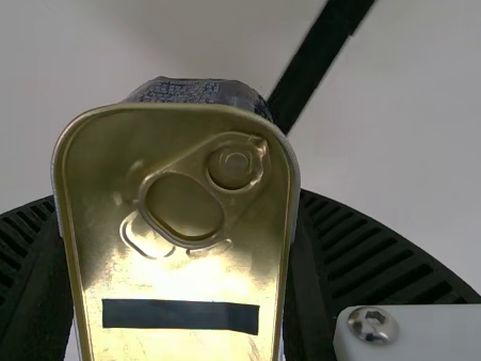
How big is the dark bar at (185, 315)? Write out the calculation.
Real size ~ 3.8 cm
Edges: (103, 311), (257, 319)
Size in pixels = sqrt((257 - 103)**2 + (319 - 311)**2) = 154 px
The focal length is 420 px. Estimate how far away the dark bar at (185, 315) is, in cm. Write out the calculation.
Depth = focal length * real size / size in pixels = 420 * 3.8 / 154 = 10.4 cm
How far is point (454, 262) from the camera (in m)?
0.23
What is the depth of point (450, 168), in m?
0.22
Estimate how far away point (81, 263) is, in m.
0.10
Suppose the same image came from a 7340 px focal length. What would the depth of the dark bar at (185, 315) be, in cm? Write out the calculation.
Depth = focal length * real size / size in pixels = 7340 * 3.8 / 154 = 181.1 cm
